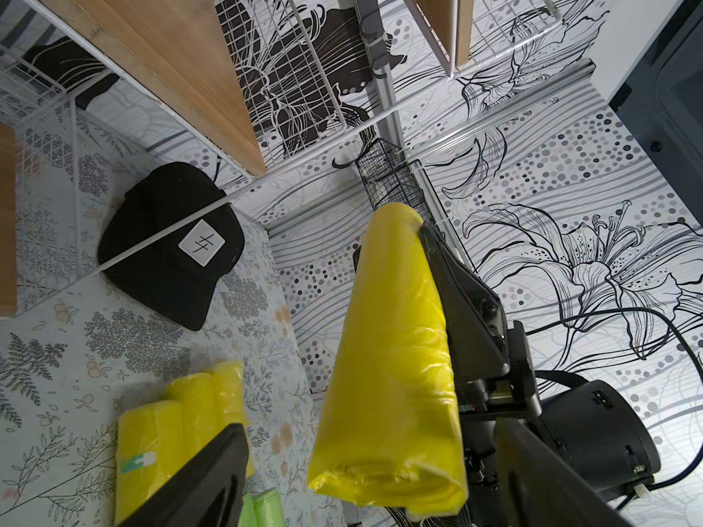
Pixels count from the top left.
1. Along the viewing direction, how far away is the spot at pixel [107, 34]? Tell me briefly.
Estimated at 4.8 inches.
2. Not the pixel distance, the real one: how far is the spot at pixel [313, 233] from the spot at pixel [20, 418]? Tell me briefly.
Roughly 25.9 inches.
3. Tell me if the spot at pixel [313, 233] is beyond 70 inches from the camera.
no
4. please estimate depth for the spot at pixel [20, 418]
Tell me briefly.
9.7 inches, roughly.
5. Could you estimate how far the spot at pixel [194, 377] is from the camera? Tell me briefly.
I'd say 14.1 inches.
